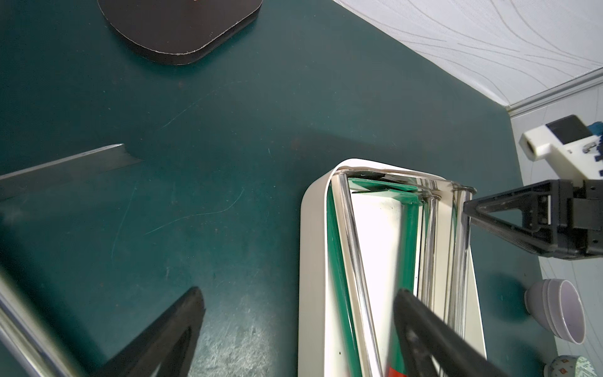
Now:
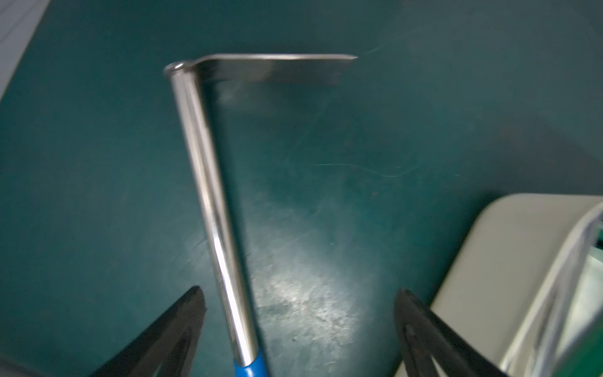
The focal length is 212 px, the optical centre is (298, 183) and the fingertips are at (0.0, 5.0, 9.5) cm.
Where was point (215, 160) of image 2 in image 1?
[9, 282]
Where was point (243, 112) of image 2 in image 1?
[42, 219]
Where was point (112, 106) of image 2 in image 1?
out of view
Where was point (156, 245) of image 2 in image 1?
out of view
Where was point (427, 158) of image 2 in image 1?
[247, 184]
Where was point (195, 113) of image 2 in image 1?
out of view
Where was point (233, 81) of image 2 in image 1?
[18, 197]
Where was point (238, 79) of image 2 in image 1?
[24, 192]
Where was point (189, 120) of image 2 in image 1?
out of view
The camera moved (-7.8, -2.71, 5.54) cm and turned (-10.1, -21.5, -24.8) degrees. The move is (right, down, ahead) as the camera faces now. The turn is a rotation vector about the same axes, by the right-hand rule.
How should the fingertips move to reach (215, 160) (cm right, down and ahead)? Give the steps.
Same point in image 1: (9, 282)
Lens distortion: small
Without the rotation = (9, 282) rotated by (10.1, 21.5, 24.8) degrees = (163, 144)
Disparity in x = 163 - 215 = -52 px
Pixels from centre = 163 - 298 = -135 px
Depth = (focal length · move right - pixels from centre · move ahead) / disparity = (212 · (-7.8) - (-135) · 5.54) / (-52) = (-1653.6 - (-747.9)) / (-52) = -905.7 / (-52) = 17.4 cm
Right of the camera ≈ -6.8 cm
Down from the camera ≈ -1.7 cm
Offset = (right, down, depth) - fingertips = (-6.8, -1.7, 17.4) - (0.0, 5.0, 9.5) = (-6.8, -6.7, 7.9) cm
Between the fingers? no
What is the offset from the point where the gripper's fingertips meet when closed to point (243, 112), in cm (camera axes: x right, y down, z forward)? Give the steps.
Same point in image 1: (42, 219)
Lens distortion: small
Without the rotation = (42, 219) rotated by (10.1, 21.5, 24.8) degrees = (189, 109)
Disparity in x = 189 - 243 = -54 px
Pixels from centre = 189 - 298 = -109 px
Depth = (focal length · move right - pixels from centre · move ahead) / disparity = (212 · (-7.8) - (-109) · 5.54) / (-54) = (-1653.6 - (-603.86)) / (-54) = -1049.74 / (-54) = 19.4 cm
Right of the camera ≈ -5.0 cm
Down from the camera ≈ -6.1 cm
Offset = (right, down, depth) - fingertips = (-5.0, -6.1, 19.4) - (0.0, 5.0, 9.5) = (-5.0, -11.1, 9.9) cm
Between the fingers? no
